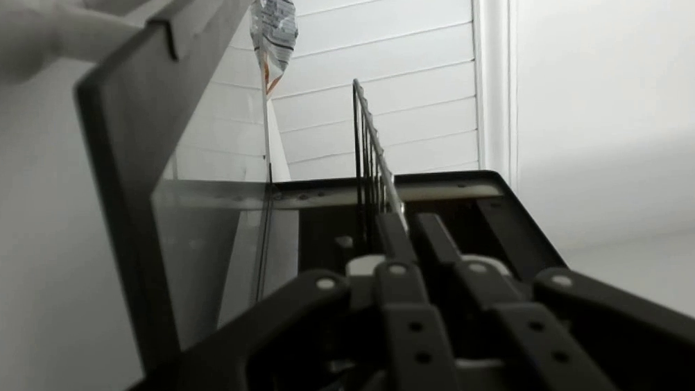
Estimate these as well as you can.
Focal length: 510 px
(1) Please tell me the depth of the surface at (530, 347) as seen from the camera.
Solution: It's roughly 9.3 cm from the lens.
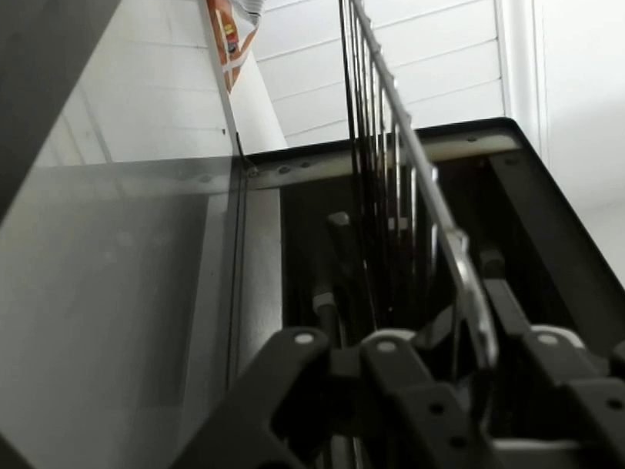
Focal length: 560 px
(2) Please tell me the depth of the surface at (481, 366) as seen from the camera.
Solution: It's roughly 11.1 cm from the lens.
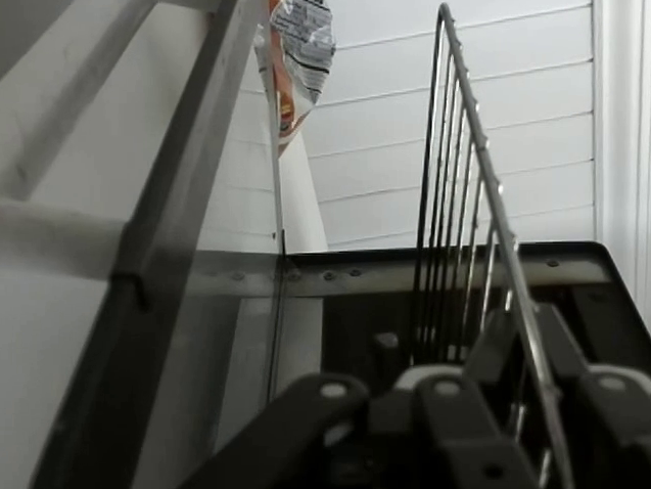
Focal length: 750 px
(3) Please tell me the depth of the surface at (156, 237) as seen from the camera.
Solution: It's roughly 13.3 cm from the lens.
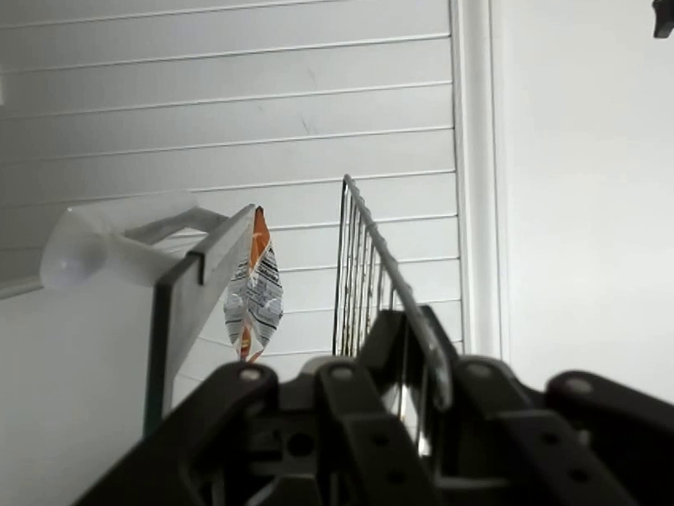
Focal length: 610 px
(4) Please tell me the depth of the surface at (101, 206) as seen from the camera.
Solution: It's roughly 19.1 cm from the lens.
